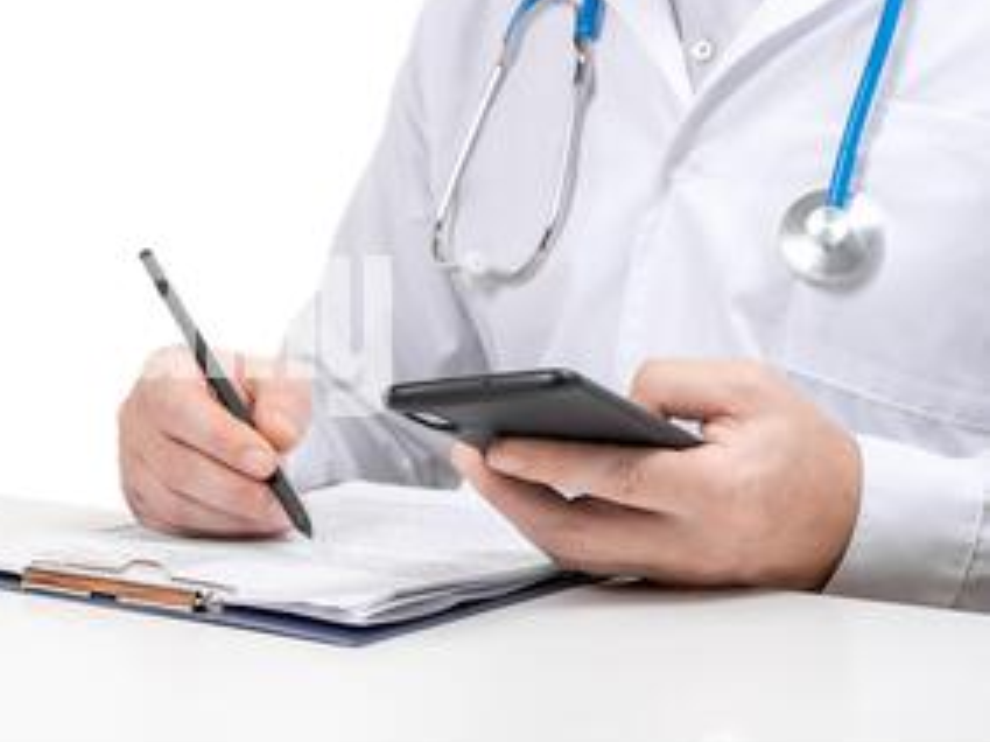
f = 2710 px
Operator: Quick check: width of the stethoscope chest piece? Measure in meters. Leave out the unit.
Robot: 0.049
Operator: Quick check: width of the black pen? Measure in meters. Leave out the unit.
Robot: 0.010
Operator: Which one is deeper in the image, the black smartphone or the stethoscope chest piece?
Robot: stethoscope chest piece
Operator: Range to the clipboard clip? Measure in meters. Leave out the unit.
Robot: 1.174
